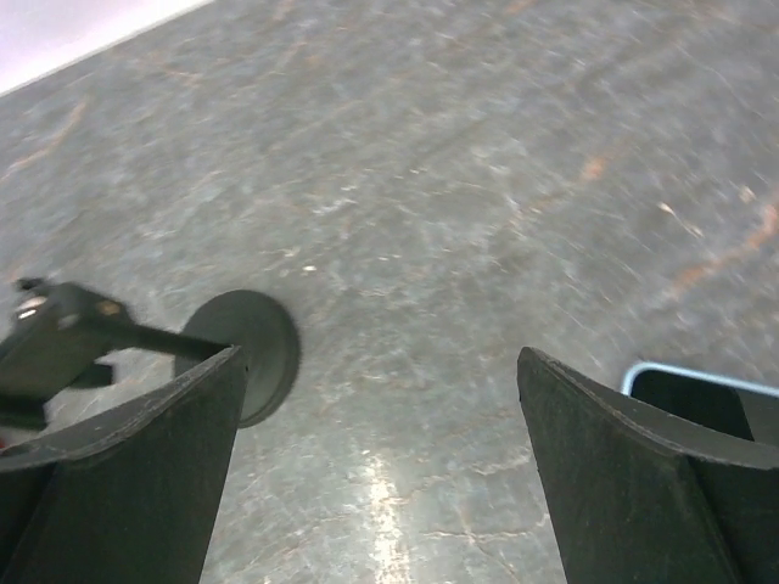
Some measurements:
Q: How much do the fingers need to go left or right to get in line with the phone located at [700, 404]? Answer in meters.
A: Maybe 0.187 meters to the right.
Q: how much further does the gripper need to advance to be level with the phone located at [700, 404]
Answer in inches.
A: 1.9 inches or so.
